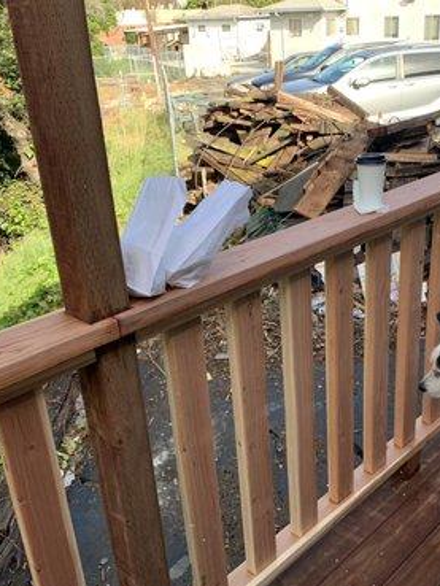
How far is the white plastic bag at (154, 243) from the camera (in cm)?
123.8
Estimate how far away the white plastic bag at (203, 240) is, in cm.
129.9
